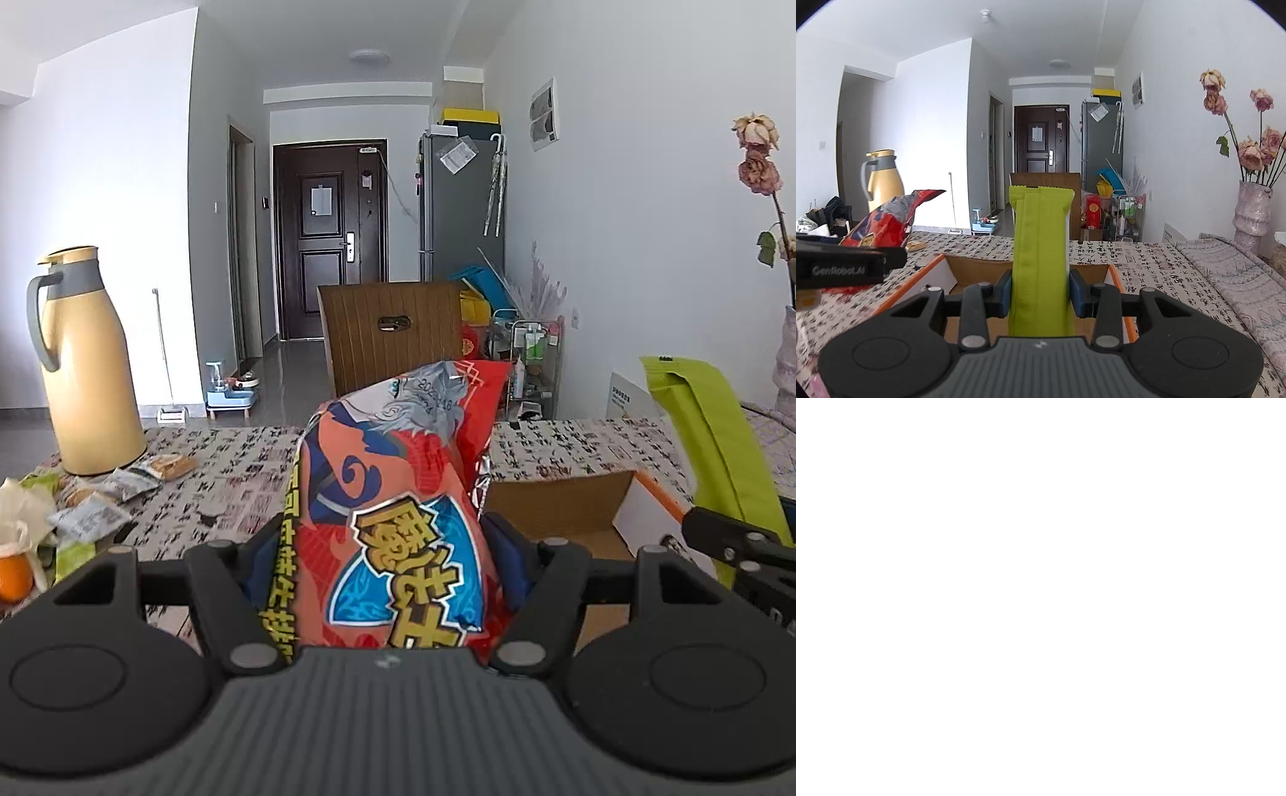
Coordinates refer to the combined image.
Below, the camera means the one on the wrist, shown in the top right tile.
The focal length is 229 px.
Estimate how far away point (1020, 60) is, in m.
3.133
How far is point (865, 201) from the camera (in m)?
2.991
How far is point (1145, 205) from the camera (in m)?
1.928
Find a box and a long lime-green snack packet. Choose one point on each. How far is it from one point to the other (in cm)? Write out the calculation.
Box: at (976, 270), depth ≈ 42.2 cm
Long lime-green snack packet: at (1041, 254), depth ≈ 12.9 cm
Difference in the image plane ≈ 14.5 cm
Depth difference = 42.2 − 12.9 = 29.3 cm
Straight-line distance = √(difference in the image plane² + depth difference²) = √(14.5² + 29.3²) = 32.7 cm
